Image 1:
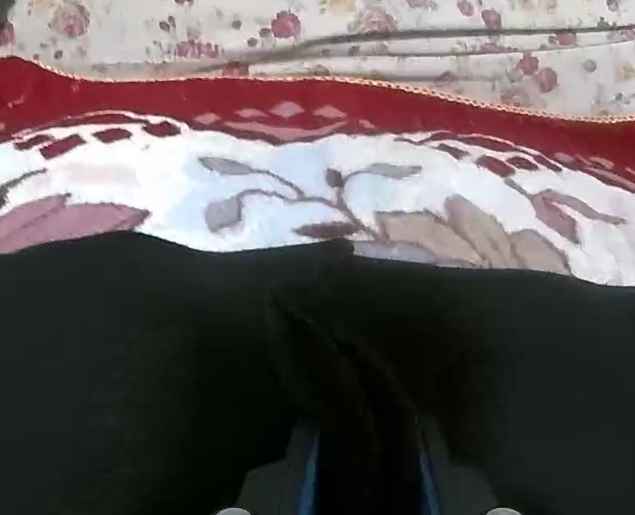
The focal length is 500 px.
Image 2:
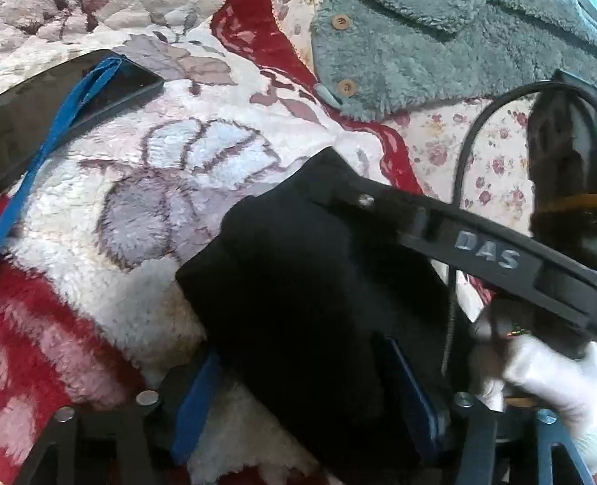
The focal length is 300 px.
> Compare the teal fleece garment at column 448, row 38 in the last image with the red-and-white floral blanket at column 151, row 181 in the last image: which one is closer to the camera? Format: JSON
{"answer": "red-and-white floral blanket"}
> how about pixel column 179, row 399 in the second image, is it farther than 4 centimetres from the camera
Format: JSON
{"answer": true}
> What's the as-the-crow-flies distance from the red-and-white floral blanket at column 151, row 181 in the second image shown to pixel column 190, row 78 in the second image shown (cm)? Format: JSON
{"answer_cm": 11.8}
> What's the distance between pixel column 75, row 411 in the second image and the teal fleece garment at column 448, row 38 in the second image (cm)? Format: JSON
{"answer_cm": 55.6}
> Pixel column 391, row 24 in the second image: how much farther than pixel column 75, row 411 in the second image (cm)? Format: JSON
{"answer_cm": 30.0}
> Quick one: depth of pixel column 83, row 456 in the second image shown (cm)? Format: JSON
{"answer_cm": 4.8}
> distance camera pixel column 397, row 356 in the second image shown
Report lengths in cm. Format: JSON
{"answer_cm": 9.6}
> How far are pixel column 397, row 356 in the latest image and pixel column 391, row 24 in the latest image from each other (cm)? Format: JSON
{"answer_cm": 46.9}
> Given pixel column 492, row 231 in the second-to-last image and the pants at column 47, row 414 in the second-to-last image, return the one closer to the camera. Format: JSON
{"answer": "pants at column 47, row 414 in the second-to-last image"}
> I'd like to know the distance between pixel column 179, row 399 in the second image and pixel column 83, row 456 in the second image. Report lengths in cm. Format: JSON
{"answer_cm": 3.4}
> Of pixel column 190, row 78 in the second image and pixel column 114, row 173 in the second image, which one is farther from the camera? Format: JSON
{"answer": "pixel column 190, row 78 in the second image"}
